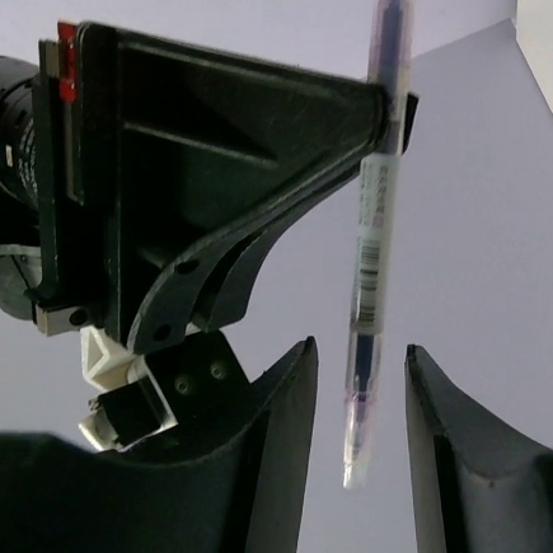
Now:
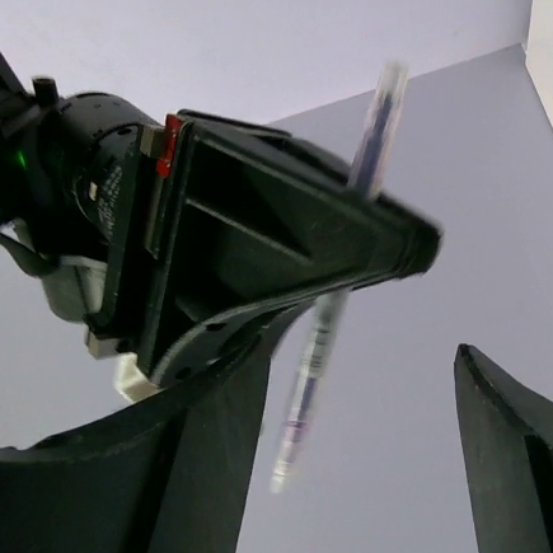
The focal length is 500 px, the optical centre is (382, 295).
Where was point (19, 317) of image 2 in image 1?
[16, 334]
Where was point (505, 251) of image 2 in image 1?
[504, 236]
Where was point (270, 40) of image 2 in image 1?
[247, 33]
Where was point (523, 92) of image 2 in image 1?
[514, 68]
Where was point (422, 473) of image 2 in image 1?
hidden
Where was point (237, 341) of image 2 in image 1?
moved
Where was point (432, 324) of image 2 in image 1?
[433, 317]
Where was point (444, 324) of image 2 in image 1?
[445, 317]
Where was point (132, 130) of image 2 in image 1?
moved
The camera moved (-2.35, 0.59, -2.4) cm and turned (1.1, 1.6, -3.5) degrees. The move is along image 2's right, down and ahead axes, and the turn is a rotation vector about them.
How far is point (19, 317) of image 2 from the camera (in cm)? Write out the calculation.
In image 1: (16, 334)
Lens distortion: small
Corrected for the turn = (16, 334) rotated by (-1.1, -1.6, 3.5) degrees = (-8, 321)
Parallax in x = -8 - 19 = -27 px
Pixels from centre = -8 - 382 = -390 px
Depth = (focal length * move right - pixels from centre * move ahead) / parallax = (500 * (-2.35) - (-390) * (-2.4)) / (-27) = (-1175 - 936) / (-27) = -2111 / (-27) = 78.2 cm
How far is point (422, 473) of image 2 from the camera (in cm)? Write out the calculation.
In image 1: hidden, so can't triangulate
Depth by eye ~ 65.4 cm
